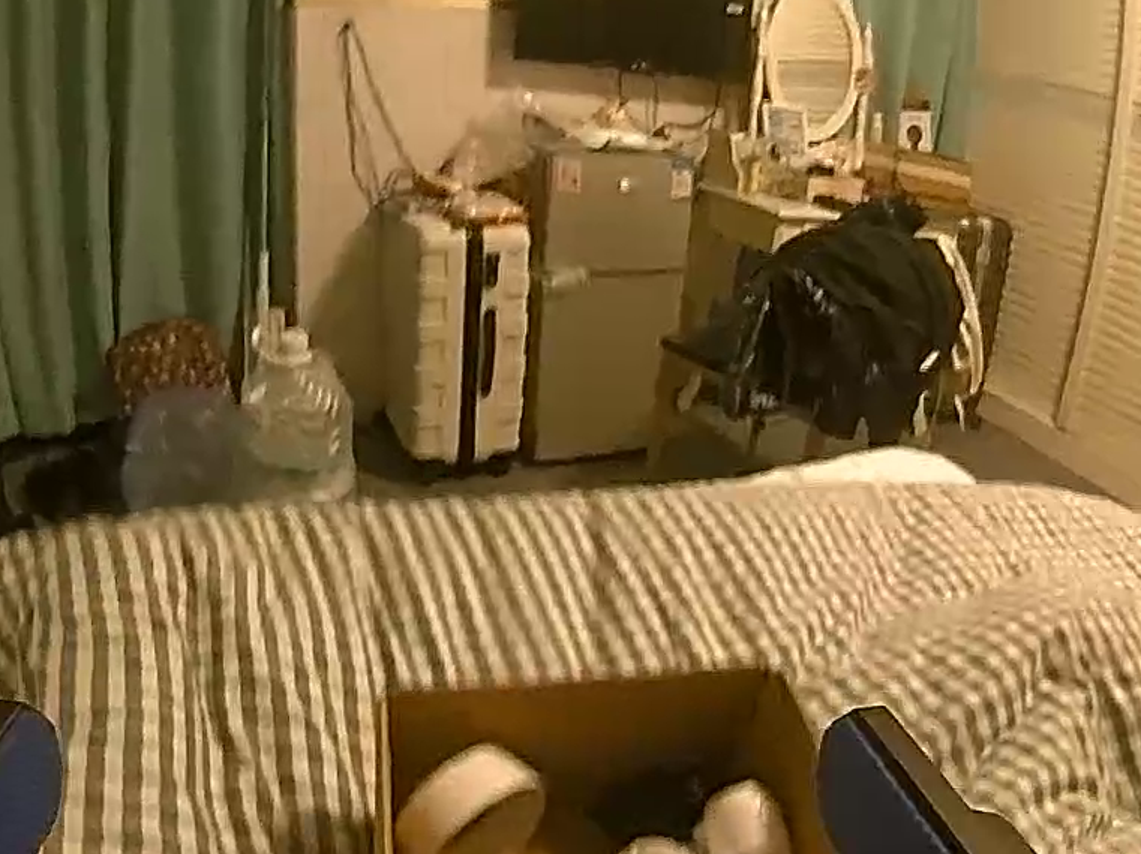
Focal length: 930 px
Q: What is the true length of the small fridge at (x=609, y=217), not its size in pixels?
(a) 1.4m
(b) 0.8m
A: (b) 0.8m
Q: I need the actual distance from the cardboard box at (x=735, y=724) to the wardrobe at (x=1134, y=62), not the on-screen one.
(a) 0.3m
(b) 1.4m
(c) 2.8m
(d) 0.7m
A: (c) 2.8m
